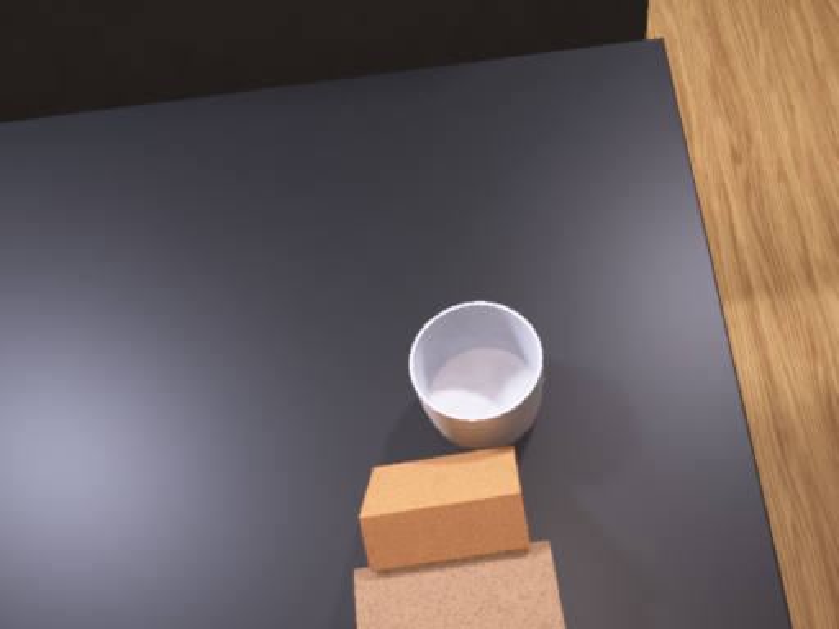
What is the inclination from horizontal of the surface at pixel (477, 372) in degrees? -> Approx. 0 degrees
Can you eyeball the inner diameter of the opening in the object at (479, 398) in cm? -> Approx. 9.0 cm
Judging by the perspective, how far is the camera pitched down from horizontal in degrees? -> Approx. 57 degrees
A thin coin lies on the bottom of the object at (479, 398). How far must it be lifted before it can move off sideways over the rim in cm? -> Approx. 6.0 cm
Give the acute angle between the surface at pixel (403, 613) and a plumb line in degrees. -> Approx. 90 degrees
